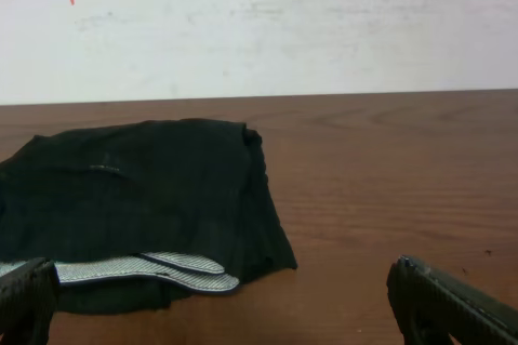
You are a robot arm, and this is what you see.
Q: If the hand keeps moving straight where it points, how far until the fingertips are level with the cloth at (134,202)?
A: 17.1 cm.
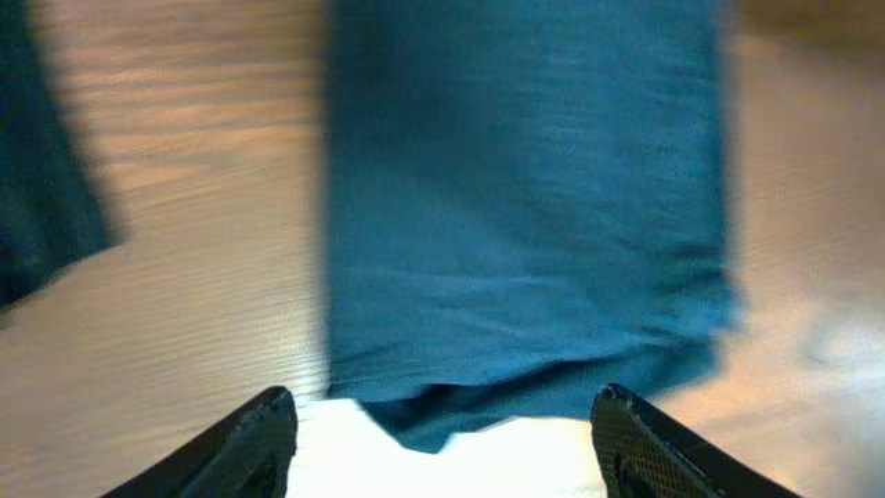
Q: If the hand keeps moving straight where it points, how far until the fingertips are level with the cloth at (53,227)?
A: 13.5 cm.
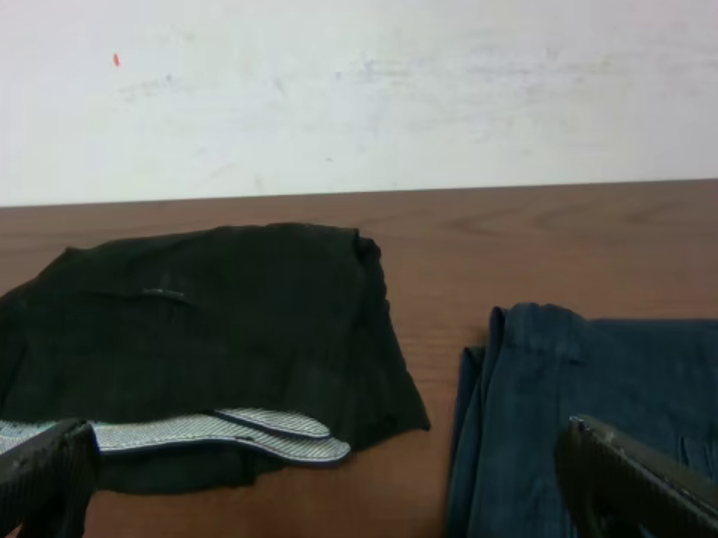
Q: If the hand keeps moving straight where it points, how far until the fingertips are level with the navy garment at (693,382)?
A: 15.2 cm.
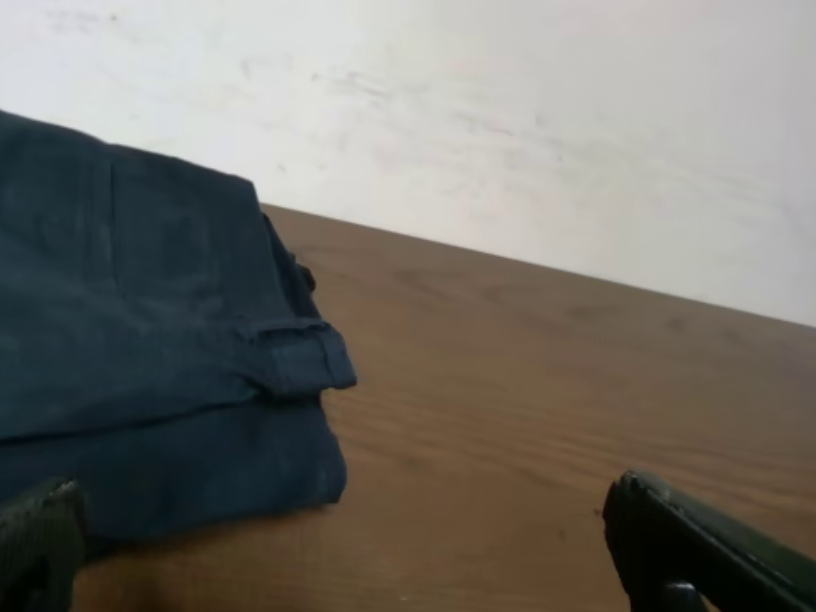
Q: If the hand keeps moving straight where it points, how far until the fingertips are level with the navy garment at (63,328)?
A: 13.1 cm.
